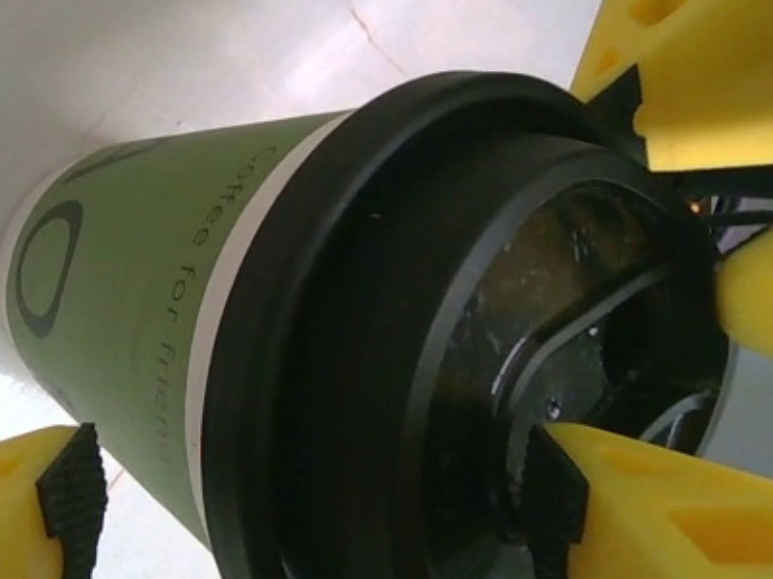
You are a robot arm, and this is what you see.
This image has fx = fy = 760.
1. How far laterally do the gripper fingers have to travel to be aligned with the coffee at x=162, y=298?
Left: 0.8 inches.
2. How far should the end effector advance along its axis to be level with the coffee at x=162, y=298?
~0.7 inches.
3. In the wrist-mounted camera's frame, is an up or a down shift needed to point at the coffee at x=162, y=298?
Up.
